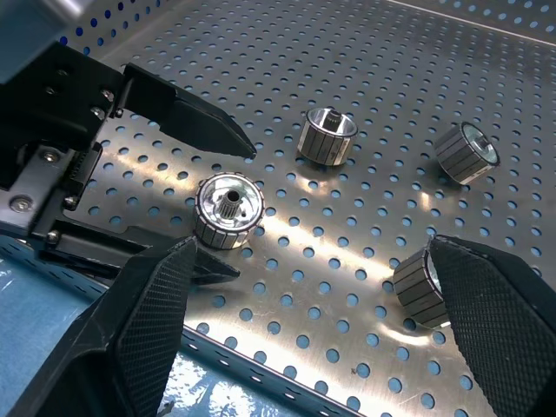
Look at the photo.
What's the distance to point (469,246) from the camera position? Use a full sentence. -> The camera sees point (469,246) at a depth of 3.5in.
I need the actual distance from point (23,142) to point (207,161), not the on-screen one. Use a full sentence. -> The straight-line distance between point (23,142) and point (207,161) is 5.3in.
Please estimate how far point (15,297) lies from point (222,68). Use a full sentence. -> The vector from point (15,297) to point (222,68) has a length of 9.0in.
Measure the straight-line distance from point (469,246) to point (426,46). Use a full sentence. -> The vector from point (469,246) to point (426,46) has a length of 13.5in.
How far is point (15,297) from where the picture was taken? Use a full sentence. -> The distance from the camera to point (15,297) is 6.9in.
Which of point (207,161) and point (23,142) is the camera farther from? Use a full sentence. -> Of point (207,161) and point (23,142), the more distant from the viewpoint is point (207,161).
